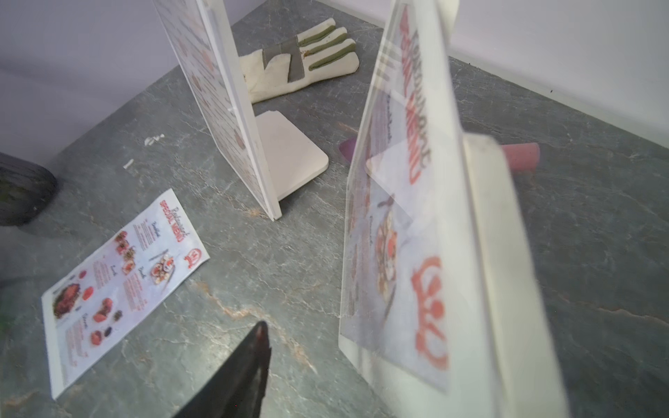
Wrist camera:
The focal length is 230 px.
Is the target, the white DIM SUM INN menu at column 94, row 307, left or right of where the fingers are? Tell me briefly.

Left, I think.

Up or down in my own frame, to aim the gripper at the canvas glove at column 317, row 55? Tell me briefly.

The gripper should go up.

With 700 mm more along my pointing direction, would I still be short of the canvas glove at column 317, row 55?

nope

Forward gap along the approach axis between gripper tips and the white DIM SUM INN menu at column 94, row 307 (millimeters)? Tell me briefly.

Still 143 mm.

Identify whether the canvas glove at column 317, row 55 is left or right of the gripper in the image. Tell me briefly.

That's left.

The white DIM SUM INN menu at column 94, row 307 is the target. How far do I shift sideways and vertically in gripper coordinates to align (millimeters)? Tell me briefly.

Move 305 mm left and 151 mm down.

